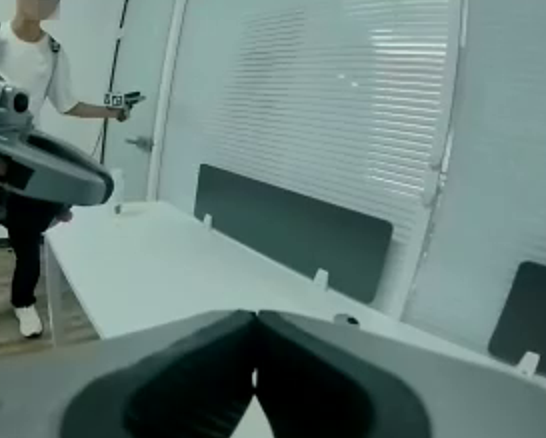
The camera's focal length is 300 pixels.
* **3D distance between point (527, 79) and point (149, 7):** 201.6 centimetres
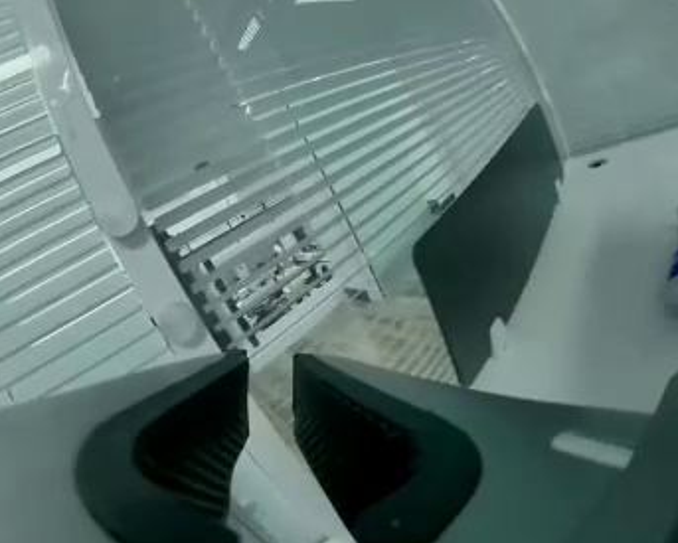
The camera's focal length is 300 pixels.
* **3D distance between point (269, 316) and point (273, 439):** 11.6 centimetres
